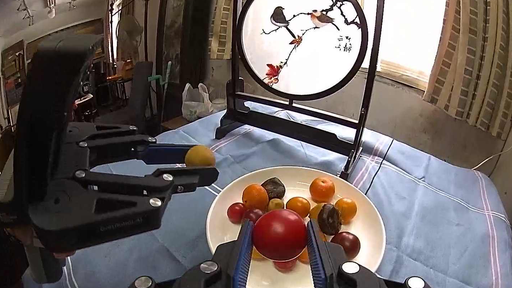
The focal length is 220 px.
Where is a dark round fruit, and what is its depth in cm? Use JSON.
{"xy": [329, 216], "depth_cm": 27.5}
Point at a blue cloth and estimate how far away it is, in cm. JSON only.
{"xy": [449, 235], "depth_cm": 31.1}
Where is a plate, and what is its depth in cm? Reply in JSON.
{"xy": [293, 287], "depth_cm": 24.1}
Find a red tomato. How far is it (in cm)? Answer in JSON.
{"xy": [279, 234], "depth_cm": 11.4}
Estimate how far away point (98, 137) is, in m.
0.136
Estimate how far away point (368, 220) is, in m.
0.320
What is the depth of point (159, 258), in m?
0.257
